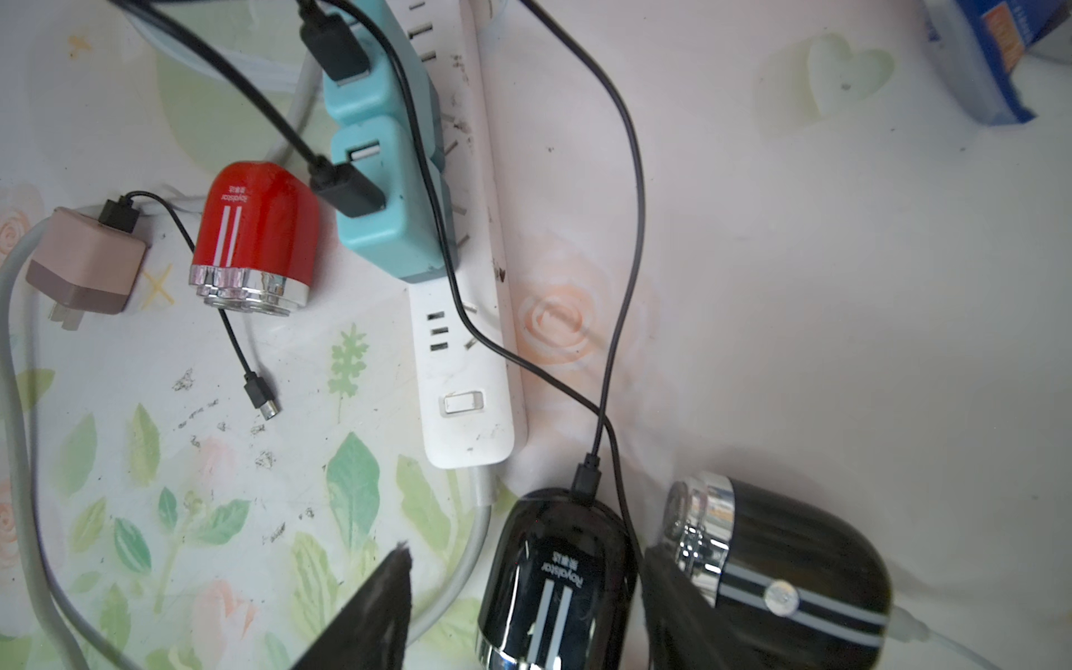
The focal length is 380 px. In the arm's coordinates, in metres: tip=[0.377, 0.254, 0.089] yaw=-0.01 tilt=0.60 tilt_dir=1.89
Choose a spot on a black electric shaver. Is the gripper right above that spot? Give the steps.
Black electric shaver: at (558, 587)
Going straight down, the gripper lands at: (557, 504)
Gap right in the image ~ 0.001 m
Gap up in the image ~ -0.027 m
Image right, in the arm's axes = (cos(yaw), sin(yaw)) = (cos(-0.01), sin(-0.01)) = (1.000, -0.010)
Image up, in the arm's axes = (-sin(yaw), cos(yaw)) = (0.010, 1.000)
Move = gap right * image right + gap up * image up = 0.001 * (1.000, -0.010) + (-0.027) * (0.010, 1.000) = (0.001, -0.027) m
Goal = tip + move = (0.377, 0.254) + (0.001, -0.027) = (0.378, 0.227) m
Length of the move = sqrt(0.001**2 + (-0.027)**2) = 0.027 m
Lined up (within 0.02 m)? 0.027 >= 0.02, so no
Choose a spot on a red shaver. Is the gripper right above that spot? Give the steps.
Red shaver: at (254, 231)
Going straight down, the gripper lands at: (557, 504)
Gap right in the image ~ -0.145 m
Gap up in the image ~ 0.111 m
Image right, in the arm's axes = (cos(yaw), sin(yaw)) = (cos(-0.01), sin(-0.01)) = (1.000, -0.010)
Image up, in the arm's axes = (-sin(yaw), cos(yaw)) = (0.010, 1.000)
Move = gap right * image right + gap up * image up = -0.145 * (1.000, -0.010) + 0.111 * (0.010, 1.000) = (-0.144, 0.112) m
Goal = tip + move = (0.377, 0.254) + (-0.144, 0.112) = (0.233, 0.366) m
Length of the move = sqrt((-0.144)**2 + 0.112**2) = 0.182 m
Lined up (within 0.02 m)? 0.182 >= 0.02, so no
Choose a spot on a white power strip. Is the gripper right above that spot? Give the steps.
White power strip: at (464, 377)
Going straight down, the gripper lands at: (557, 504)
Gap right in the image ~ -0.038 m
Gap up in the image ~ 0.046 m
Image right, in the arm's axes = (cos(yaw), sin(yaw)) = (cos(-0.01), sin(-0.01)) = (1.000, -0.010)
Image up, in the arm's axes = (-sin(yaw), cos(yaw)) = (0.010, 1.000)
Move = gap right * image right + gap up * image up = -0.038 * (1.000, -0.010) + 0.046 * (0.010, 1.000) = (-0.038, 0.046) m
Goal = tip + move = (0.377, 0.254) + (-0.038, 0.046) = (0.339, 0.300) m
Length of the move = sqrt((-0.038)**2 + 0.046**2) = 0.060 m
Lined up (within 0.02 m)? 0.060 >= 0.02, so no
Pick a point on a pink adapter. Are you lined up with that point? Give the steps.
Pink adapter: at (85, 266)
Going straight down, the gripper lands at: (557, 504)
Gap right in the image ~ -0.273 m
Gap up in the image ~ 0.105 m
Image right, in the arm's axes = (cos(yaw), sin(yaw)) = (cos(-0.01), sin(-0.01)) = (1.000, -0.010)
Image up, in the arm's axes = (-sin(yaw), cos(yaw)) = (0.010, 1.000)
Move = gap right * image right + gap up * image up = -0.273 * (1.000, -0.010) + 0.105 * (0.010, 1.000) = (-0.272, 0.108) m
Goal = tip + move = (0.377, 0.254) + (-0.272, 0.108) = (0.105, 0.362) m
Length of the move = sqrt((-0.272)**2 + 0.108**2) = 0.293 m
Lined up (within 0.02 m)? 0.293 >= 0.02, so no
